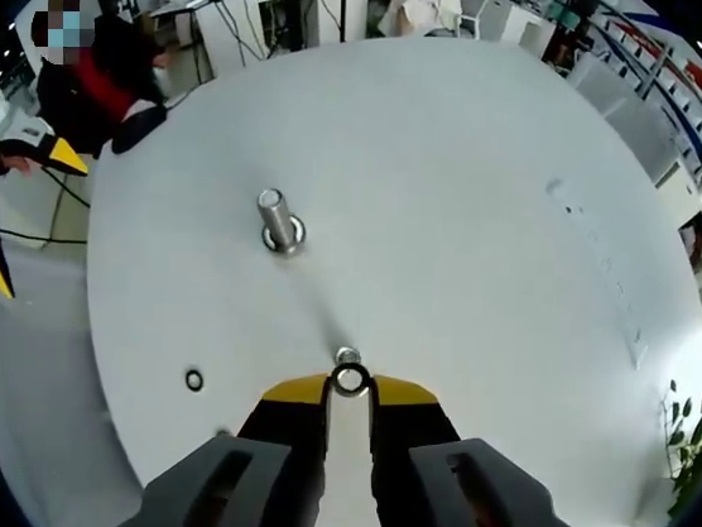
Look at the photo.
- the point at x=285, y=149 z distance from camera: 10.7 inches
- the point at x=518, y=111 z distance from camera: 13.5 inches
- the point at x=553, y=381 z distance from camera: 7.4 inches
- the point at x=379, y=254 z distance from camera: 9.0 inches
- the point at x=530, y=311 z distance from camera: 8.4 inches
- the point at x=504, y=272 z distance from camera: 9.0 inches
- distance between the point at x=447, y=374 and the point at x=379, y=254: 4.6 inches
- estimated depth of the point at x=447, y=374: 7.6 inches
